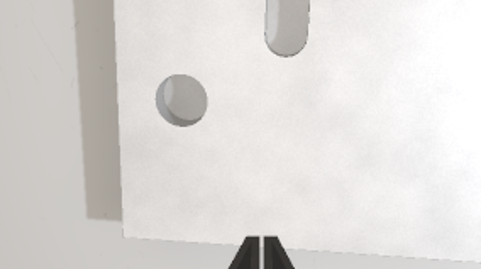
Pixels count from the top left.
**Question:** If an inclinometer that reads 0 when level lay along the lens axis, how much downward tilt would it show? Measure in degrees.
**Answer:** About 76 deg.

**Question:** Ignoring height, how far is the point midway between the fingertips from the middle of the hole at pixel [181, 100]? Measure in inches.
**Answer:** About 1.7 in.

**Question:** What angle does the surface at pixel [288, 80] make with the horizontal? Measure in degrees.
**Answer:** About 0 deg.

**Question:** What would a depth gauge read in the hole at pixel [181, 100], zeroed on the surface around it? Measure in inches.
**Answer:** About 0.6 in.

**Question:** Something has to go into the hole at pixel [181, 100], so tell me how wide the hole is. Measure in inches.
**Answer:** About 0.9 in.

